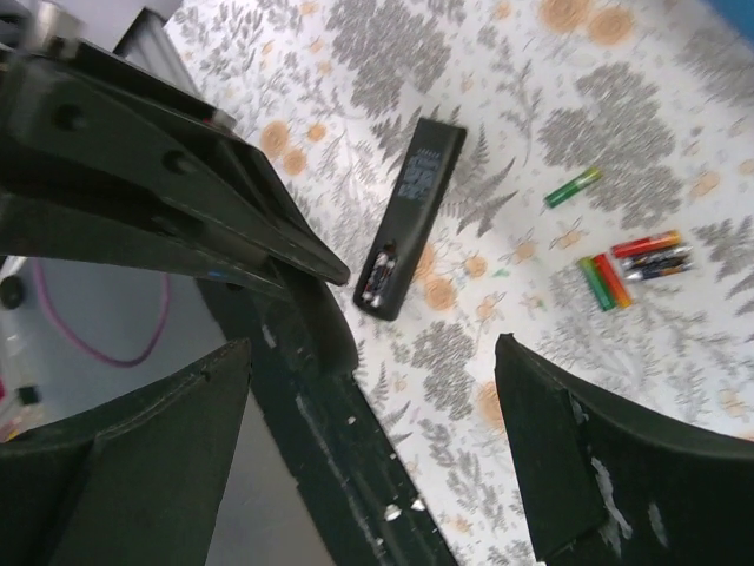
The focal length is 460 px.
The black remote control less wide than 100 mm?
Yes
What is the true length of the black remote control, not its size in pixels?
176 mm
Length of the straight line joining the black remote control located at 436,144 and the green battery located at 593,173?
129 mm
